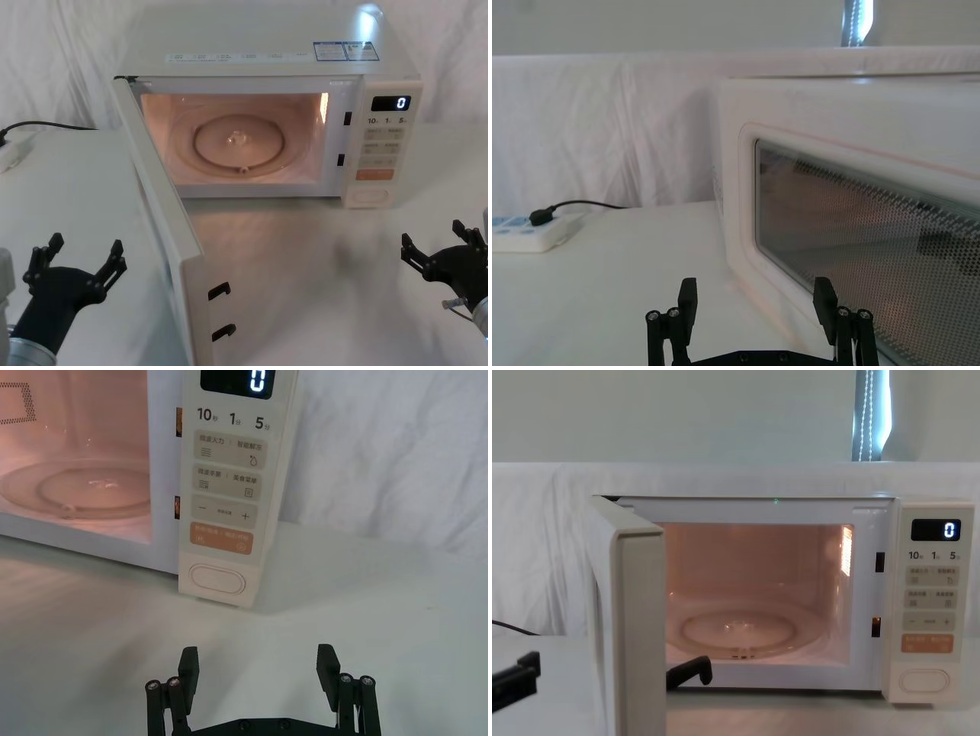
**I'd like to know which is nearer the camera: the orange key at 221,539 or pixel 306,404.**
The orange key at 221,539.

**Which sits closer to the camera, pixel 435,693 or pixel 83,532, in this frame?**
Pixel 435,693.

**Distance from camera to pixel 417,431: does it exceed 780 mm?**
No.

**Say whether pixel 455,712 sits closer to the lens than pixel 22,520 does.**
Yes.

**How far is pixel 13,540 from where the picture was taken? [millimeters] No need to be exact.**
373 mm.

